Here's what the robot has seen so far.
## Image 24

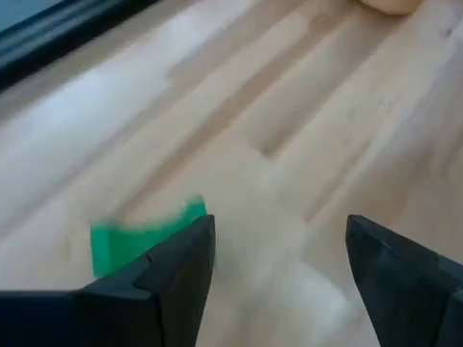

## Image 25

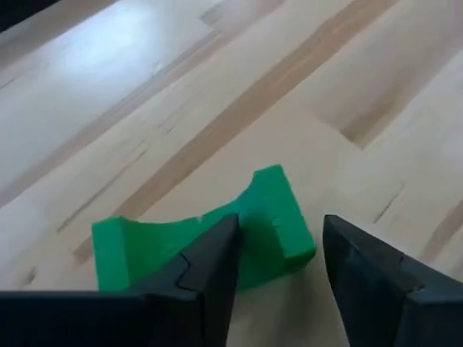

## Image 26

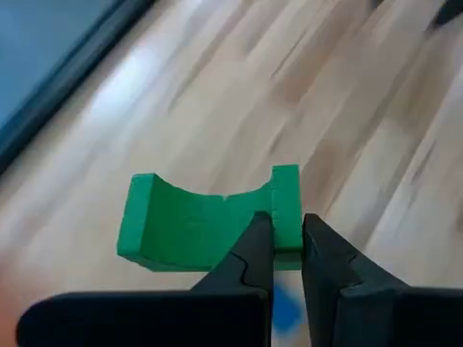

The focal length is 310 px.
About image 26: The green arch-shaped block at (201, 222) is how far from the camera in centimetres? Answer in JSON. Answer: {"answer_cm": 12.8}
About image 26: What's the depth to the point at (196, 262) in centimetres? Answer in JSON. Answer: {"answer_cm": 12.0}
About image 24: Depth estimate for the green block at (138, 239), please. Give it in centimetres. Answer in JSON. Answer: {"answer_cm": 17.1}
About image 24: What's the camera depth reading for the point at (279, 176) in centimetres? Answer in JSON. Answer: {"answer_cm": 21.0}
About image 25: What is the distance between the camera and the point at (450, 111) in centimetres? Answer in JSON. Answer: {"answer_cm": 12.3}
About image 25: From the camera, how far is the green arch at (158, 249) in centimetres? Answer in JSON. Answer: {"answer_cm": 10.0}
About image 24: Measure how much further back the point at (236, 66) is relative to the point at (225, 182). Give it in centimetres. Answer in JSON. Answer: {"answer_cm": 4.9}
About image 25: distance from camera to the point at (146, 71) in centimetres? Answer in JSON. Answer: {"answer_cm": 14.6}
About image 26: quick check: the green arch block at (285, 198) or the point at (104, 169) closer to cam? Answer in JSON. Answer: {"answer": "green arch block at (285, 198)"}
